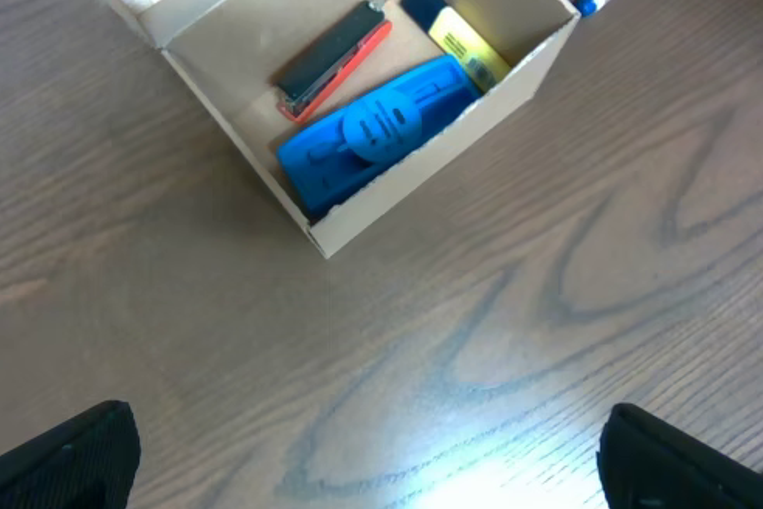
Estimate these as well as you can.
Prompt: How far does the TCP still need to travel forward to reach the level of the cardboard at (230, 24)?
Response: about 0.260 m

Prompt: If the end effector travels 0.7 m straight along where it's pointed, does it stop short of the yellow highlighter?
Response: nope

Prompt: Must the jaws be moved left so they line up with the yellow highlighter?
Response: nope

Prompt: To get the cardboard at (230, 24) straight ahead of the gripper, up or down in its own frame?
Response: up

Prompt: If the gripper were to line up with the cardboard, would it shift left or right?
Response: left

